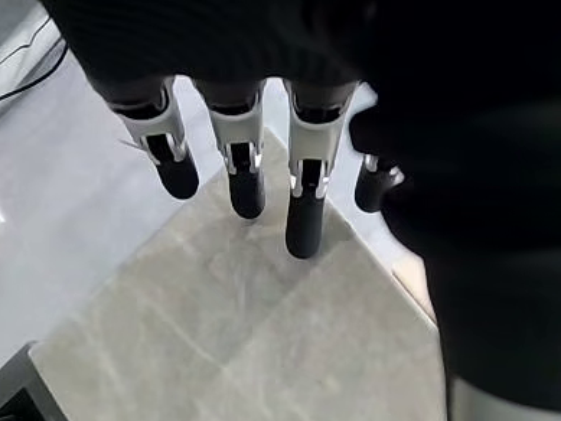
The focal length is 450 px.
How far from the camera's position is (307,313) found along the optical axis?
0.171m

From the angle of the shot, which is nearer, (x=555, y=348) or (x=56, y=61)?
(x=555, y=348)

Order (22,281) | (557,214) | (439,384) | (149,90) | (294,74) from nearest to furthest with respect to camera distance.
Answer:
(557,214), (294,74), (149,90), (439,384), (22,281)

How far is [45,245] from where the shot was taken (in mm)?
811

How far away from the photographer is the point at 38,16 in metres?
0.879

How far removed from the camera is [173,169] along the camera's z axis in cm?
16.6

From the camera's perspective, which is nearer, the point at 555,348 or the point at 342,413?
the point at 555,348

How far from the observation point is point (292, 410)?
166 mm

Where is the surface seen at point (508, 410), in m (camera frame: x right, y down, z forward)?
(0.034, 0.030, 0.064)

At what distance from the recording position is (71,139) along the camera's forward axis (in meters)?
0.838

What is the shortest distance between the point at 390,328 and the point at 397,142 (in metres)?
0.117

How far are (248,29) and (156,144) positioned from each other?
92mm

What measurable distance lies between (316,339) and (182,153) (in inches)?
3.32

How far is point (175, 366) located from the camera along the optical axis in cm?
18.2

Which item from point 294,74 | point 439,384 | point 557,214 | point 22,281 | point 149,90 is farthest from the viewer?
point 22,281

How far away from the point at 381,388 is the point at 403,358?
14mm

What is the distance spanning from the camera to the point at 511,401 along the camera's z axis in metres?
0.063

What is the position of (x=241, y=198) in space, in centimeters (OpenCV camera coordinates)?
(-1.5, -0.4, 17.2)

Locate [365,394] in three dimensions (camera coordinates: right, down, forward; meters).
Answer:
(0.032, 0.069, 0.161)

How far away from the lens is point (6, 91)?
860 millimetres

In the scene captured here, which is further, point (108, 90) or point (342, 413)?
point (342, 413)

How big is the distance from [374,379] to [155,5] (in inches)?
5.48
